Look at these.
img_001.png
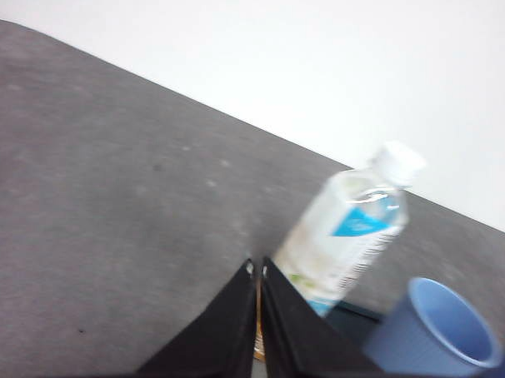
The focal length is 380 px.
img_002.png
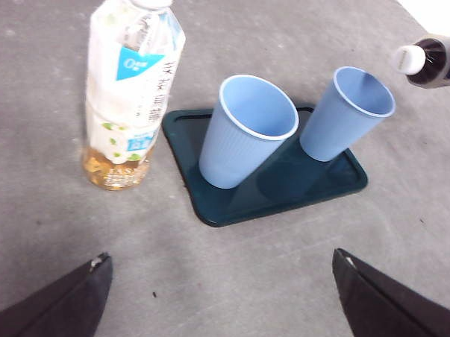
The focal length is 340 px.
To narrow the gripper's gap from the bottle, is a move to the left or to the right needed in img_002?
left
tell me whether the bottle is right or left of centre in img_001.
right
